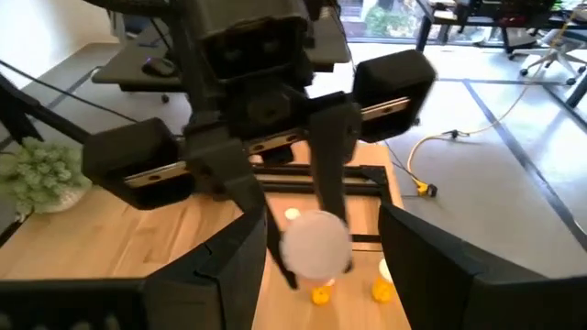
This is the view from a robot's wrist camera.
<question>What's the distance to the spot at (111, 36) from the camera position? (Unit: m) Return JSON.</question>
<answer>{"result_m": 3.18}</answer>
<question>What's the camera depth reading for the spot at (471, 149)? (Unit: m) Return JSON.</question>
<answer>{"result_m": 2.09}</answer>
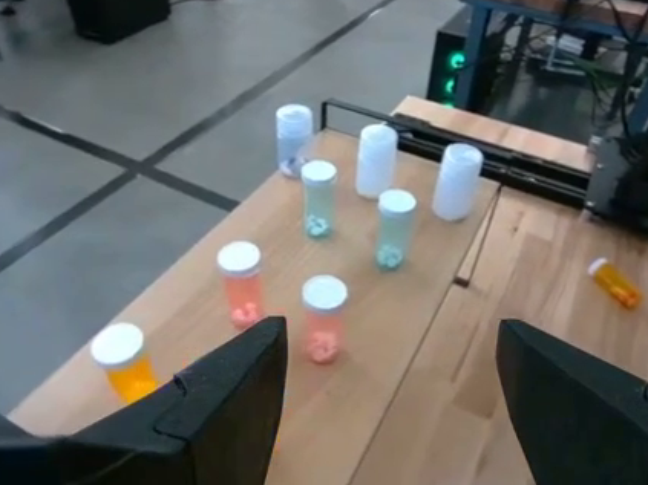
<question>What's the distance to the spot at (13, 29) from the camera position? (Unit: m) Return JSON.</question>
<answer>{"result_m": 3.27}</answer>
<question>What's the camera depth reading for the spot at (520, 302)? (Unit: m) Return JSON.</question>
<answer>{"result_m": 0.56}</answer>
